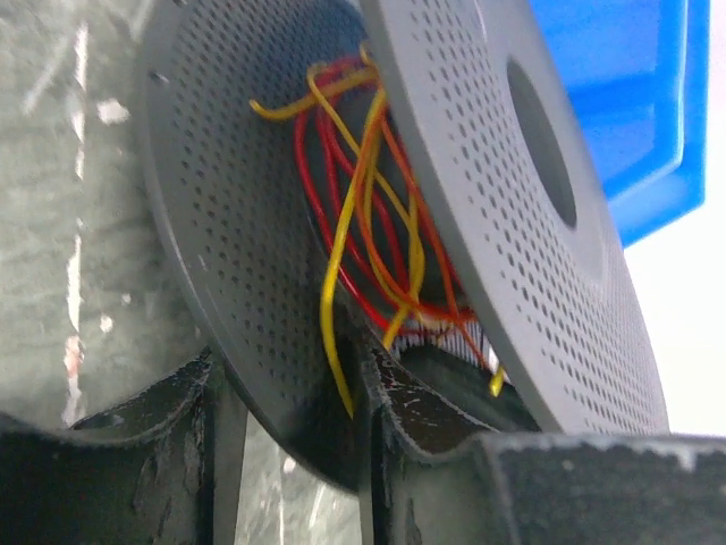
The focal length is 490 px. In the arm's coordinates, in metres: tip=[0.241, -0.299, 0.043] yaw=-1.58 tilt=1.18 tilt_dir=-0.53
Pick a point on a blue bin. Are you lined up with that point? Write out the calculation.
Blue bin: pixel (626, 44)
Going straight down, the gripper lands at: (303, 332)
Error right in the picture ≈ 0.143 m
Error up in the picture ≈ 0.127 m
Picture right, in the arm's axes = (cos(yaw), sin(yaw)) = (cos(-1.58), sin(-1.58)) = (-0.009, -1.000)
Picture up, in the arm's axes = (-sin(yaw), cos(yaw)) = (1.000, -0.009)
Move = error right × picture right + error up × picture up = 0.143 × (-0.009, -1.000) + 0.127 × (1.000, -0.009) = (0.126, -0.144) m
Goal = tip + move = (0.241, -0.299) + (0.126, -0.144) = (0.367, -0.443) m
Length of the move = √(0.126² + (-0.144)²) = 0.191 m
Lined up (within 0.02 m)? 0.191 ≥ 0.02, so no
